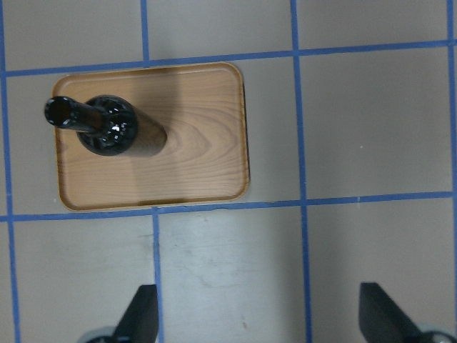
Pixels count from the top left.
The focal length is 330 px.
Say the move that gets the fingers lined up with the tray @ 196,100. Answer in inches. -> Left by 2.7 inches and up by 5.3 inches.
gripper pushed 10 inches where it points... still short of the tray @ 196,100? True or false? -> True.
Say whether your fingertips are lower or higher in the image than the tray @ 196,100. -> Lower.
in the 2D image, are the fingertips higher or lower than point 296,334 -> Higher.
